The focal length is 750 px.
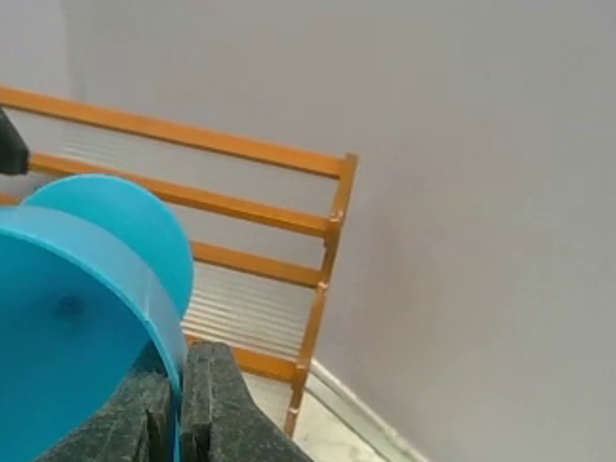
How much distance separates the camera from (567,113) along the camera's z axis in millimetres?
557

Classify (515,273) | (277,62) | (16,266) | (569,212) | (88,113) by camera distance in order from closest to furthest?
1. (16,266)
2. (569,212)
3. (515,273)
4. (88,113)
5. (277,62)

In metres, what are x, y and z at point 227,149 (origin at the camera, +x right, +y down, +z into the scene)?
(-0.073, -0.072, 0.671)

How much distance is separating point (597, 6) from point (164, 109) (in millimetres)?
529

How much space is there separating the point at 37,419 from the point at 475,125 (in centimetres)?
49.7

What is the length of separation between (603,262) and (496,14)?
19.8cm

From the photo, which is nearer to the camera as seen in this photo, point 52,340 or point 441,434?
point 52,340

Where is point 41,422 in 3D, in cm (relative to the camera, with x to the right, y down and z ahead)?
(-6.5, 4.6, 17.4)

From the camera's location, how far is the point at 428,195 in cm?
67.4

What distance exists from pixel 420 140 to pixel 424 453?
1.146 feet

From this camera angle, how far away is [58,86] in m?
1.028

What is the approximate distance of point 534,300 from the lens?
2.092 feet

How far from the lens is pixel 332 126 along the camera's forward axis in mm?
720

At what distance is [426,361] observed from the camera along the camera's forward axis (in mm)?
756

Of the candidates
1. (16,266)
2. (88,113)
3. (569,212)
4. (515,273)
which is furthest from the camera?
(88,113)

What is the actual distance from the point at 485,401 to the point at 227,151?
33.5 cm

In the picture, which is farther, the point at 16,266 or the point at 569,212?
the point at 569,212

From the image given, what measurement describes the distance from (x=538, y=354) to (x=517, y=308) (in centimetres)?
4.4

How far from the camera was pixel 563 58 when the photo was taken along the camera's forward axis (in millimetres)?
544

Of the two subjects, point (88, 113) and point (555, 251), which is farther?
point (88, 113)

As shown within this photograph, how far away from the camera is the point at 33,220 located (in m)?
0.133

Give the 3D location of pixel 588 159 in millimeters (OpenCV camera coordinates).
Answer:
(197, -50, 560)

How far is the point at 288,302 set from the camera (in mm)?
798
